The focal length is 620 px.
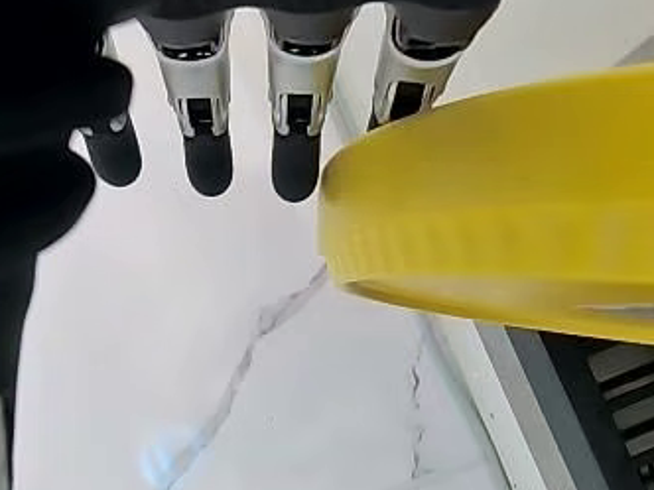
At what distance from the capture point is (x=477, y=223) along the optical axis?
100 millimetres

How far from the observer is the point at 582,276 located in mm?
86

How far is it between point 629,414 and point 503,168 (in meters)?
0.27

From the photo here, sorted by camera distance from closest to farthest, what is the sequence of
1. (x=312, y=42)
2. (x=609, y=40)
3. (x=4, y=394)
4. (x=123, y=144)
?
1. (x=4, y=394)
2. (x=312, y=42)
3. (x=123, y=144)
4. (x=609, y=40)

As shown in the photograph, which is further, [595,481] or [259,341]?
[259,341]

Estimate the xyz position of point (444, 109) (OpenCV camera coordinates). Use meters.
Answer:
(0.019, -0.022, 0.108)

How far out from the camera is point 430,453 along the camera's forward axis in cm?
48.7

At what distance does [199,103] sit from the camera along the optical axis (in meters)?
0.15

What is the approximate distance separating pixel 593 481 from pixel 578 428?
3.0 cm

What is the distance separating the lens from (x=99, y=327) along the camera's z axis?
47.3cm

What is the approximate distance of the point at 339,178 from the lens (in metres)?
0.14

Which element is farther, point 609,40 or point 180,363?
point 180,363

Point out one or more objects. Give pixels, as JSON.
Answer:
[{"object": "plate", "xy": [631, 207]}]

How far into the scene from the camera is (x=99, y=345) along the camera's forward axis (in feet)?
1.55

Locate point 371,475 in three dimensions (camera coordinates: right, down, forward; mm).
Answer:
(34, 180, 481)

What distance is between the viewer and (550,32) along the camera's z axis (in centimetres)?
24.0

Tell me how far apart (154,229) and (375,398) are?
0.22m

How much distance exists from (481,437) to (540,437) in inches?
5.09
